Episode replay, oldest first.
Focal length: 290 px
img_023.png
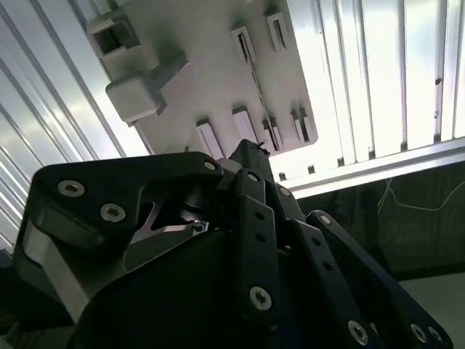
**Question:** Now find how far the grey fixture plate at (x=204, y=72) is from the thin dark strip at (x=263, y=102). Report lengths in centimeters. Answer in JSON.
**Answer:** {"result_cm": 7.4}

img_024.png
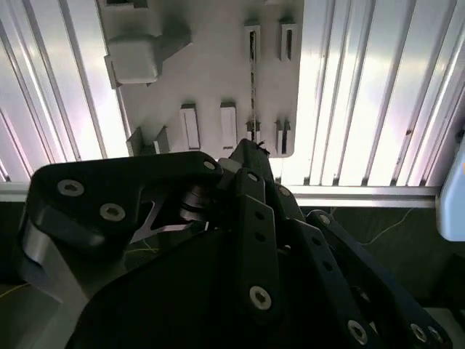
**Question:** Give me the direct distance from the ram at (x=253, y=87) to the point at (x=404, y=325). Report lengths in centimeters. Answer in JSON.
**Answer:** {"result_cm": 28.1}

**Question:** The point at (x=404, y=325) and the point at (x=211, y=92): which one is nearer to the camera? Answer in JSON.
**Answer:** {"result": "point at (x=404, y=325)"}

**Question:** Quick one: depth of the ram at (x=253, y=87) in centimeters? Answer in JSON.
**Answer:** {"result_cm": 32.2}

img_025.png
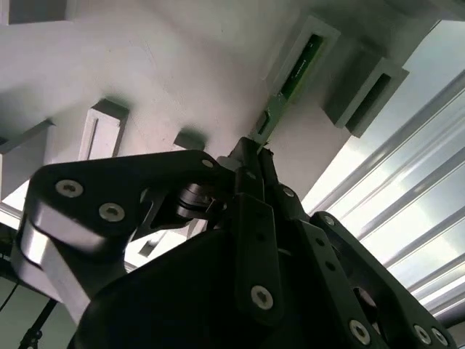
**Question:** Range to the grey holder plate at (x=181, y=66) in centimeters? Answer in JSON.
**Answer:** {"result_cm": 14.4}

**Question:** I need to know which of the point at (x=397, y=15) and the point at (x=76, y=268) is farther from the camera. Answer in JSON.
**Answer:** {"result": "point at (x=397, y=15)"}

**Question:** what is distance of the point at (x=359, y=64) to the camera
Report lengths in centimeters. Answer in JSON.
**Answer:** {"result_cm": 13.9}

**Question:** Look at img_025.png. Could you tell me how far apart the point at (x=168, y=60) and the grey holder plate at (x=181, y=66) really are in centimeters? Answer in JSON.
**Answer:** {"result_cm": 0.7}

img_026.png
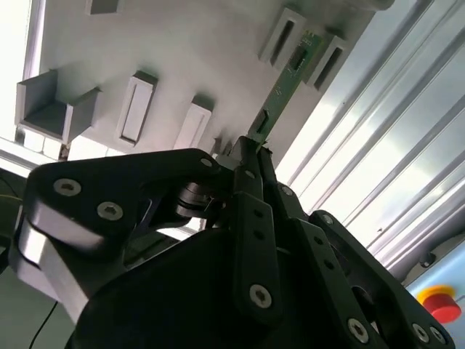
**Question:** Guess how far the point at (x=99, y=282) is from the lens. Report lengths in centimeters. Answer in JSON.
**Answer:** {"result_cm": 6.4}

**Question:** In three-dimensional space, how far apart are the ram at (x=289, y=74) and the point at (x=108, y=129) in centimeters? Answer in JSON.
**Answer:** {"result_cm": 16.1}

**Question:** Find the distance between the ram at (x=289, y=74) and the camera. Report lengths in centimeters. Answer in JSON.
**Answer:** {"result_cm": 15.3}

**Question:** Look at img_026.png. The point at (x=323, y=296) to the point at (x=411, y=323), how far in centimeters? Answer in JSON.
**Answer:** {"result_cm": 3.2}

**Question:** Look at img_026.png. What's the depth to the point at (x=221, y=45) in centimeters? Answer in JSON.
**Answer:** {"result_cm": 20.4}

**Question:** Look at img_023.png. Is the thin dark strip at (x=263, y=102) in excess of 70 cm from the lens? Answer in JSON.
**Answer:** {"result": false}

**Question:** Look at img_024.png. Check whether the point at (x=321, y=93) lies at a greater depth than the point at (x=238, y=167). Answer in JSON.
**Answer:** {"result": true}

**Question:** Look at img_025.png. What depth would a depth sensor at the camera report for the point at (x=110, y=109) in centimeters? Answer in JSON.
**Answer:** {"result_cm": 15.3}

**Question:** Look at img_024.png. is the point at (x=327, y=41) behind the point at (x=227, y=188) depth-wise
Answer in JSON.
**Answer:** {"result": true}

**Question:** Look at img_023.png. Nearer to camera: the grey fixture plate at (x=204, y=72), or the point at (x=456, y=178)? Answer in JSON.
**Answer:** {"result": "grey fixture plate at (x=204, y=72)"}

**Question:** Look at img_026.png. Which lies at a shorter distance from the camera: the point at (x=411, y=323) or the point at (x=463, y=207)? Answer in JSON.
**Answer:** {"result": "point at (x=411, y=323)"}

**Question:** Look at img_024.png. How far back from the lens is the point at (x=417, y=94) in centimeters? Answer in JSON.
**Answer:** {"result_cm": 32.8}

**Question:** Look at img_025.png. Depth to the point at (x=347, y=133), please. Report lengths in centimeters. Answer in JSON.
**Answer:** {"result_cm": 16.1}

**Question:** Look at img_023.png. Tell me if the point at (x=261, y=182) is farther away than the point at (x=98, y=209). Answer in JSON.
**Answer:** {"result": true}

